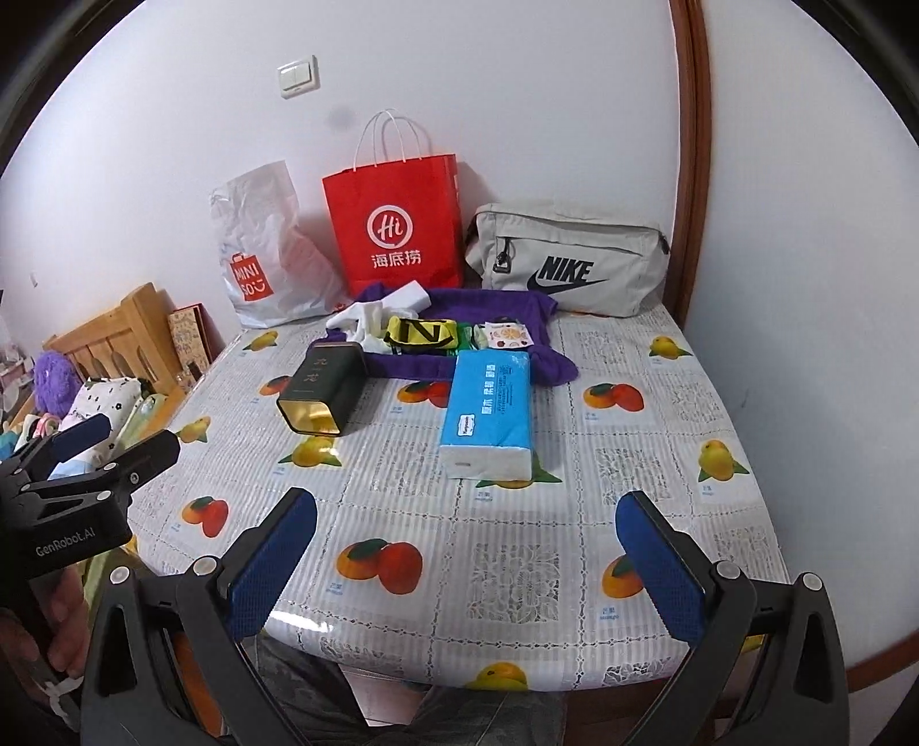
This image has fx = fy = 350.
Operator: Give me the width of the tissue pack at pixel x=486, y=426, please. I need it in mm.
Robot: 84 millimeters
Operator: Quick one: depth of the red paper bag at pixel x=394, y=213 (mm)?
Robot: 561 millimeters
